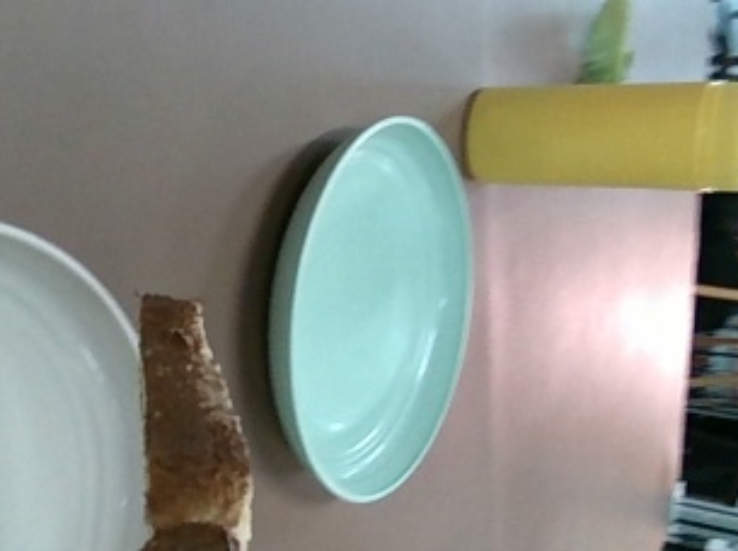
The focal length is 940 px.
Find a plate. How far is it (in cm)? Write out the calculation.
Pixel: (373, 274)
Edges: (361, 501), (380, 122)
Size in the image = sqrt((380 - 361)^2 + (501 - 122)^2) = 379 px
True size: about 20.0 cm
Distance = focal length * true size / size in the image = 940 * 20.0 / 379 = 49.6 cm
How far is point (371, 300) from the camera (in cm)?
52.5
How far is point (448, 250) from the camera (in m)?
0.567
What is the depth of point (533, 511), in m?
0.858
